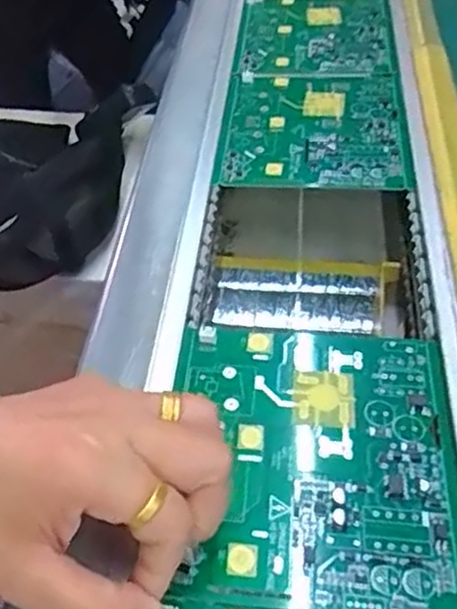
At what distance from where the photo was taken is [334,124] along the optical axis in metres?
0.466

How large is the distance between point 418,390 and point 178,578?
0.136 metres

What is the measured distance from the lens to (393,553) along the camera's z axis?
28.0 centimetres

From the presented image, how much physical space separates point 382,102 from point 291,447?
10.98 inches

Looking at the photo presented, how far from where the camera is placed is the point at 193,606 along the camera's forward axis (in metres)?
0.271

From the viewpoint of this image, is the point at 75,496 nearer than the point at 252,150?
Yes

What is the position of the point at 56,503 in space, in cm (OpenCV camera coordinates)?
(-5.7, 6.6, 23.3)

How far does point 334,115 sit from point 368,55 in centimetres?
8.9

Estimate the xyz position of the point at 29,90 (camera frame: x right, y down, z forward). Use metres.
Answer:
(-0.295, -0.318, 0.986)

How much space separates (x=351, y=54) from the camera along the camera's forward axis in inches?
20.94

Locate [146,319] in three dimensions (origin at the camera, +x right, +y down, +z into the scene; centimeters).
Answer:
(-4.3, 0.7, 35.5)

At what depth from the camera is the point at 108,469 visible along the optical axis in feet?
0.759

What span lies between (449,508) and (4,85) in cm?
91.8

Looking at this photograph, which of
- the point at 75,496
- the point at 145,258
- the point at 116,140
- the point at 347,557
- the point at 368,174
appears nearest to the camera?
the point at 75,496

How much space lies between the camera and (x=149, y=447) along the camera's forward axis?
0.247 meters

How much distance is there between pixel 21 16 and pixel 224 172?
647 mm

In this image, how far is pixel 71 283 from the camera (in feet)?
2.269

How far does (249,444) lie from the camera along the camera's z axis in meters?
0.314

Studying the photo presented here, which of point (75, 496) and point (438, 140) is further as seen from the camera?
point (438, 140)

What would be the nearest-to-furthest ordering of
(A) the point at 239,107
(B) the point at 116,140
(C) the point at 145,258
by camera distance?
(C) the point at 145,258 → (A) the point at 239,107 → (B) the point at 116,140

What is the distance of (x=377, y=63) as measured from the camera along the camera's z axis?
52.2 cm

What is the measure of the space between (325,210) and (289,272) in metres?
0.118

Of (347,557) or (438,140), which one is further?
(438,140)
